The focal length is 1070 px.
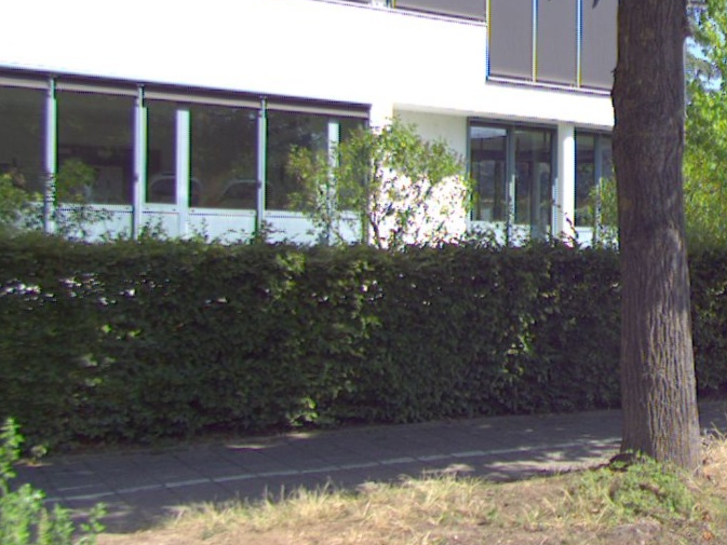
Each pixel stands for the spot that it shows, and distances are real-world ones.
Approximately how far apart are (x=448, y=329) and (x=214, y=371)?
2030 millimetres

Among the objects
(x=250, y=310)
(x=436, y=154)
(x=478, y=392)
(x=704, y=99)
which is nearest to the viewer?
(x=250, y=310)

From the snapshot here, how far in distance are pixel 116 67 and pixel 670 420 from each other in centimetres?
1023

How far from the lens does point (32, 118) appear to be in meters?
21.1

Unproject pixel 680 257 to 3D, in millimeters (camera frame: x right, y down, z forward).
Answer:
(3225, -151, 10624)

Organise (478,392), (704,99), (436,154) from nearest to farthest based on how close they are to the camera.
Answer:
(478,392), (436,154), (704,99)

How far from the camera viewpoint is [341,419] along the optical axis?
9.22m

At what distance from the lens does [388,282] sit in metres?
9.39

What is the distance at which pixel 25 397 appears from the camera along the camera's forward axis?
840 cm

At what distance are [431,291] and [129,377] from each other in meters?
2.53

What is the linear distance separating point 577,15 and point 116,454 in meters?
4.70

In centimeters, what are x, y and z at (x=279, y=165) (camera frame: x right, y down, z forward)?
(-108, -141, 1522)

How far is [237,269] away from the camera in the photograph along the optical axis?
29.3 ft

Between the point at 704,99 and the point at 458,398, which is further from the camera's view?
the point at 704,99

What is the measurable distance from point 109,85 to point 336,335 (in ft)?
27.9

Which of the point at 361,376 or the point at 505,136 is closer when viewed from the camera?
the point at 361,376

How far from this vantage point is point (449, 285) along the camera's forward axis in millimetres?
9501

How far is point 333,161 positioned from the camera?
50.4ft

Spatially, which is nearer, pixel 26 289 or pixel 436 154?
pixel 26 289

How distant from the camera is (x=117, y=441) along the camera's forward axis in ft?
28.8

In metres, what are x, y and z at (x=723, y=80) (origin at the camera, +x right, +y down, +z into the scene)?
(8.69, -4.52, 24.95)

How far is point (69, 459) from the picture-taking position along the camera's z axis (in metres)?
8.36

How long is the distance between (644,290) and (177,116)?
11.9 meters
